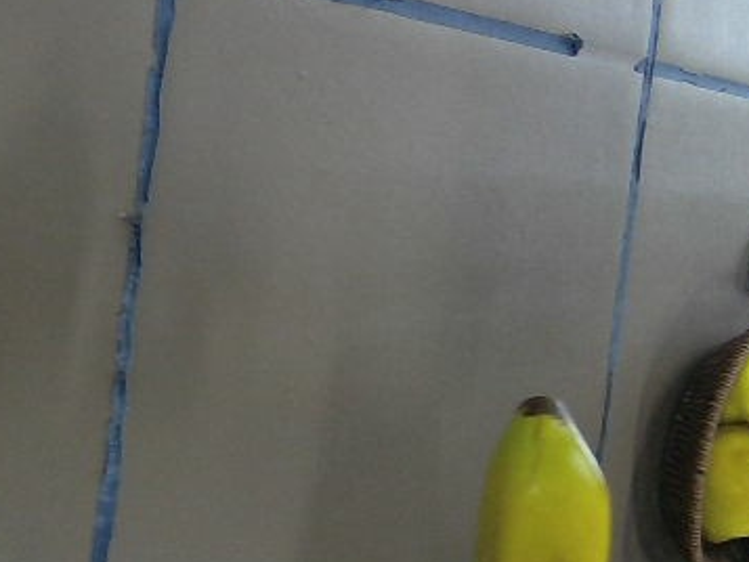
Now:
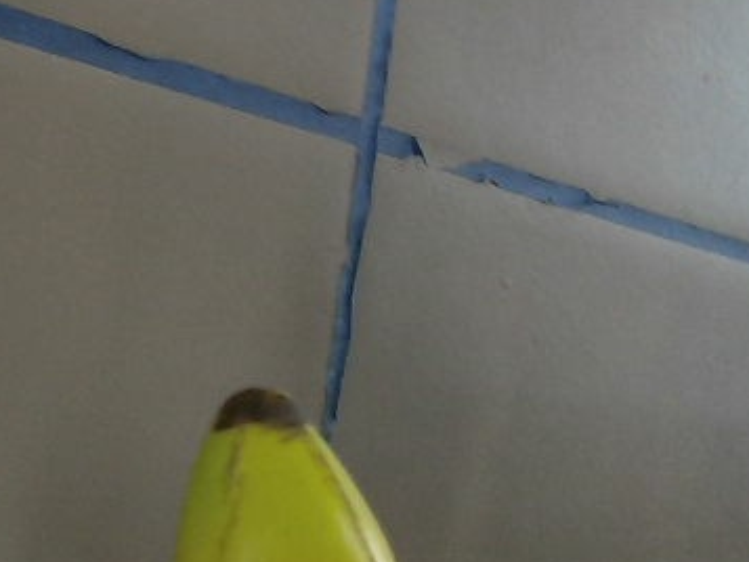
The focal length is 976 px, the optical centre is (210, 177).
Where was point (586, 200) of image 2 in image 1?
out of view
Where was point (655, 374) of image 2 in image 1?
[437, 146]
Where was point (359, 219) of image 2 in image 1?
[164, 26]
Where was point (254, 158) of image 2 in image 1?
out of view
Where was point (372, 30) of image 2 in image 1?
out of view
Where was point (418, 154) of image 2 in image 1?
out of view
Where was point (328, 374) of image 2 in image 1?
[142, 163]
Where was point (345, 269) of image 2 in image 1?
[153, 72]
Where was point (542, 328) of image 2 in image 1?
[335, 112]
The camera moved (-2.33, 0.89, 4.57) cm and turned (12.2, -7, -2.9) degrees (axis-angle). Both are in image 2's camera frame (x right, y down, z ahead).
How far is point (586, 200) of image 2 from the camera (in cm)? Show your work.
Same point in image 1: out of view, so can't triangulate
Estimated depth ≈ 42.2 cm
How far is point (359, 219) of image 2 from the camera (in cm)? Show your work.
Same point in image 1: (164, 26)
Lens distortion: small
With the camera's turn undone = (164, 26) rotated by (-12.2, 7, 2.9) degrees = (286, 236)
Disparity in x = 286 - 359 = -73 px
Pixels from centre = 286 - 210 = 76 px
Depth = (focal length * move right - pixels from centre * move ahead) / disparity = (976 * (-2.33) - 76 * 4.57) / (-73) = (-2274.08 - 347.32) / (-73) = -2621.4 / (-73) = 35.9 cm
